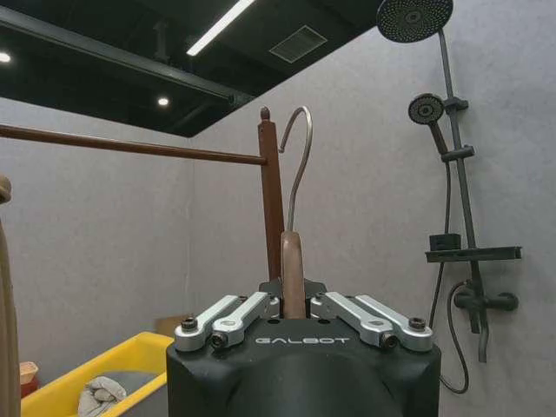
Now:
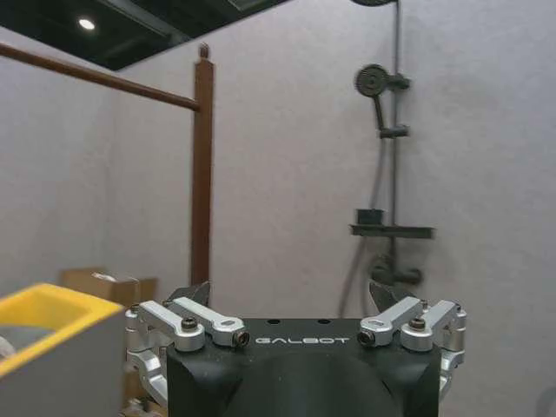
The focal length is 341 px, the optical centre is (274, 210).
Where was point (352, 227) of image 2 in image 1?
[427, 254]
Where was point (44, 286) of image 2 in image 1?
[144, 334]
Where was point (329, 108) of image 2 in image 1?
[387, 140]
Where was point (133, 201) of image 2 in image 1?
[213, 250]
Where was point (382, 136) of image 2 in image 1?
[445, 160]
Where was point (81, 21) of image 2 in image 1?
[159, 100]
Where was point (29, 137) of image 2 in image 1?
[126, 204]
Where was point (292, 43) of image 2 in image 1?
[343, 87]
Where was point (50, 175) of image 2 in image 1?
[144, 234]
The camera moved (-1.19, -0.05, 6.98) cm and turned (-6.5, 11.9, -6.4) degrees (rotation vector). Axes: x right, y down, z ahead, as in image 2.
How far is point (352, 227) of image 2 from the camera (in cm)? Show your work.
In image 1: (427, 254)
Lens distortion: small
With the camera's turn undone = (427, 254) rotated by (6.5, -11.9, 6.4) degrees = (344, 225)
Shift in x = 344 - 352 = -8 px, too small to triangulate
Estimated depth ≈ 125.3 cm
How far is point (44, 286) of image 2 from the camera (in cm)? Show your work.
In image 1: (144, 334)
Lens distortion: small
With the camera's turn undone = (144, 334) rotated by (6.5, -11.9, 6.4) degrees = (48, 283)
Shift in x = 48 - 44 = 4 px, too small to triangulate
Estimated depth ≈ 183.4 cm
